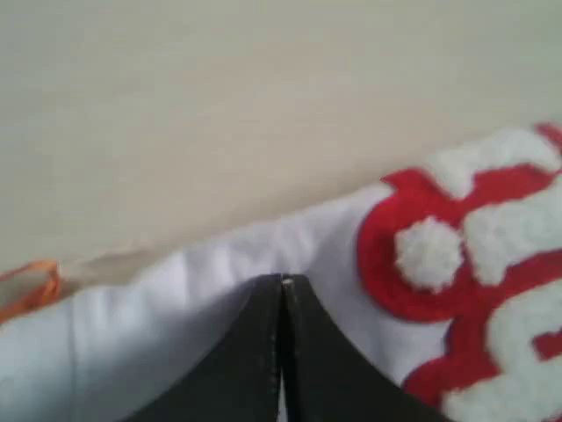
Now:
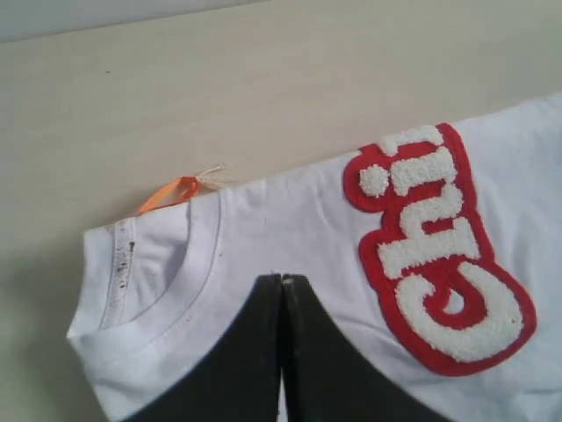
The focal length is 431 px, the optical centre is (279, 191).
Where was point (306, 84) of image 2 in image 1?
[280, 47]
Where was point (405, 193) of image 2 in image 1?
[497, 280]
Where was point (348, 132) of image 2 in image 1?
[360, 135]
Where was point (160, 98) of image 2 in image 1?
out of view
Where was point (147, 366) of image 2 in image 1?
out of view
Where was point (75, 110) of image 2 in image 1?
out of view
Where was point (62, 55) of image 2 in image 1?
out of view
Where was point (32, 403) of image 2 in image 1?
out of view
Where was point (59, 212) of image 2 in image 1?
out of view
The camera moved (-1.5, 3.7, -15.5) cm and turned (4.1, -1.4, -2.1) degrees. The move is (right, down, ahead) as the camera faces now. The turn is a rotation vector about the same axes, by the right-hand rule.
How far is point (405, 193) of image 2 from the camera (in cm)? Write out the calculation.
Match in image 1: (497, 280)
Lens distortion: small
Corrected for the turn = (497, 280) rotated by (-4.1, 1.4, 2.1) degrees = (510, 323)
Shift in y = 323 − 193 = 130 px
Pixels from centre = 323 − 191 = 132 px
Depth = (focal length × move down − pixels from centre × move ahead) / shift = (431 × 3.7 − 132 × (-15.5)) / 130 = (1594.7 − (-2046)) / 130 = 3640.7 / 130 = 28.0 cm
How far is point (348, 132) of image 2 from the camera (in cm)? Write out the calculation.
Match in image 1: (360, 135)
Lens distortion: small
Corrected for the turn = (360, 135) rotated by (-4.1, 1.4, 2.1) degrees = (372, 169)
Shift in y = 169 − 132 = 37 px
Pixels from centre = 169 − 191 = -22 px
Depth = (focal length × move down − pixels from centre × move ahead) / shift = (431 × 3.7 − (-22) × (-15.5)) / 37 = (1594.7 − 341) / 37 = 1253.7 / 37 = 33.9 cm
